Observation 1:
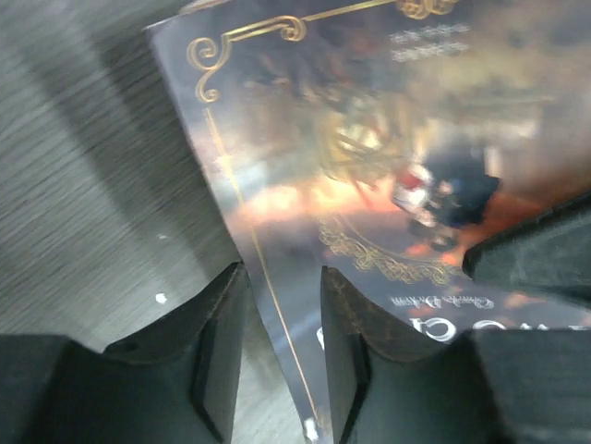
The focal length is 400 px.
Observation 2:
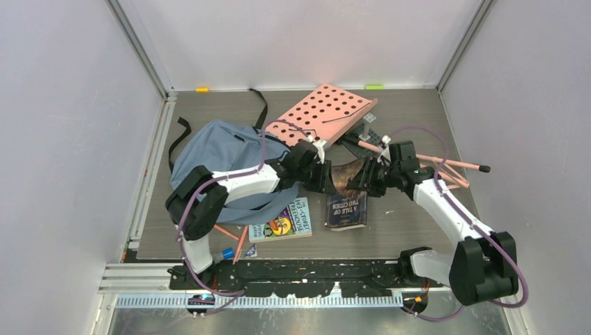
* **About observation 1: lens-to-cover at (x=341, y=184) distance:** 143 millimeters
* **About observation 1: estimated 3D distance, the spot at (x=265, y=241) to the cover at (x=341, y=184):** 40 millimeters
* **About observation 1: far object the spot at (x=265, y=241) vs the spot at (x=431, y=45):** the spot at (x=265, y=241)
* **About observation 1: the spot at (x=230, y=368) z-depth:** 111 millimeters
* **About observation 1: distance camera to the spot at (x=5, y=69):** 134 millimeters
